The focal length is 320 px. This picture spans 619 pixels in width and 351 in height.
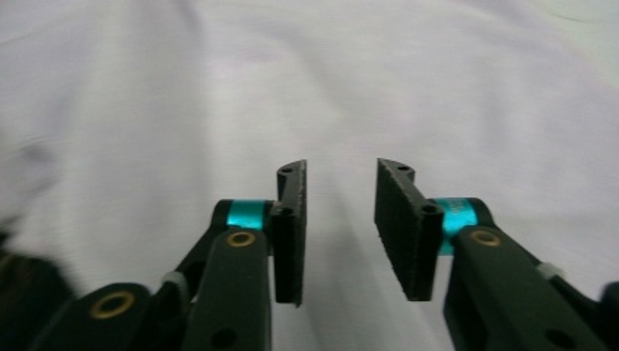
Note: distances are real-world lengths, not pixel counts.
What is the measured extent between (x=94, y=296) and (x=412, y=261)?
0.067 m

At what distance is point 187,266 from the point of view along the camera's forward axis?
69mm

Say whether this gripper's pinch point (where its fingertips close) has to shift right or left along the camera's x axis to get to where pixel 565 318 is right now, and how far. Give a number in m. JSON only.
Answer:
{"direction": "right", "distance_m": 0.031}

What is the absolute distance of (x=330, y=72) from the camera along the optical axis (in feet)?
0.733

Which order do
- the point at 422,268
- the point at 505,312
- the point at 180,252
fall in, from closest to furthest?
the point at 505,312
the point at 422,268
the point at 180,252

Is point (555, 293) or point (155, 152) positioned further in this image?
point (155, 152)

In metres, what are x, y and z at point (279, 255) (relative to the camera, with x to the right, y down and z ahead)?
(-0.007, 0.020, 0.078)

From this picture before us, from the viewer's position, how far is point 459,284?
2.71 inches

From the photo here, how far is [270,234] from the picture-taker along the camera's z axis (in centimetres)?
8.1

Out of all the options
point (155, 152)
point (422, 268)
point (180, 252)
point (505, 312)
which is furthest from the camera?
point (155, 152)

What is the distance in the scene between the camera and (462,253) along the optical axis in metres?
0.067

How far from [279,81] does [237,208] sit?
0.503ft

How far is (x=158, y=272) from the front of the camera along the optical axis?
0.520ft

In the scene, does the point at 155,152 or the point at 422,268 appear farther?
the point at 155,152

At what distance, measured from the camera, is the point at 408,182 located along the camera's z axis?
8.9cm

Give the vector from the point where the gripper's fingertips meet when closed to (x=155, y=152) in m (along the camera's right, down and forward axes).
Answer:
(-0.104, -0.020, 0.084)

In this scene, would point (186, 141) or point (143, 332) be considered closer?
point (143, 332)

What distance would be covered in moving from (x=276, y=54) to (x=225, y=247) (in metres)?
0.195

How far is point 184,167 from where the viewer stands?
189 millimetres

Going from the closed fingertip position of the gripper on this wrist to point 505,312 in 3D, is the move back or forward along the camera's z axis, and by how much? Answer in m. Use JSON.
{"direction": "back", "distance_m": 0.062}

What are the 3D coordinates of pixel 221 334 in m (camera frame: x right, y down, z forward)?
(-0.013, 0.024, 0.048)

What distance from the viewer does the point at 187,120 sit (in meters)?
0.207

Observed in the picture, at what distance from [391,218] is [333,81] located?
0.487ft

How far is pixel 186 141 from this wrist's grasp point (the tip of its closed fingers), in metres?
0.125

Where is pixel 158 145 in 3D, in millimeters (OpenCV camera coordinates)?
(-95, -19, 199)

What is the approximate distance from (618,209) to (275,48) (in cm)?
22.8

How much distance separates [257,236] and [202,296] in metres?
0.020
